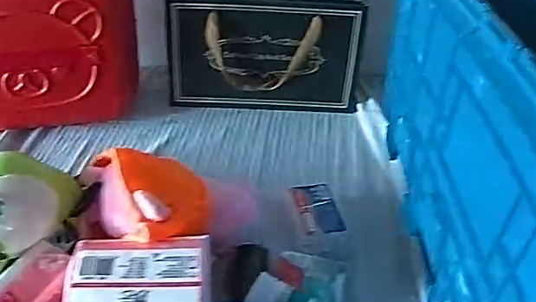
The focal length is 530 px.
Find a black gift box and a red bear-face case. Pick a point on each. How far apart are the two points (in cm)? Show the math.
Black gift box: pixel (268, 48), depth ≈ 72.9 cm
Red bear-face case: pixel (26, 39), depth ≈ 65.8 cm
Difference in the image plane ≈ 32.2 cm
Depth difference = 72.9 − 65.8 = 7.1 cm
Straight-line distance = √(difference in the image plane² + depth difference²) = √(32.2² + 7.1²) = 33.0 cm
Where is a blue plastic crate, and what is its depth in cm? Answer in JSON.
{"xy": [524, 191], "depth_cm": 27.2}
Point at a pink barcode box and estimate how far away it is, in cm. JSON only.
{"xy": [134, 291], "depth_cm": 41.0}
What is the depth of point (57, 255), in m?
0.466
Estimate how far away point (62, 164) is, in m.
0.705
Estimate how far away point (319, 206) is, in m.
0.588
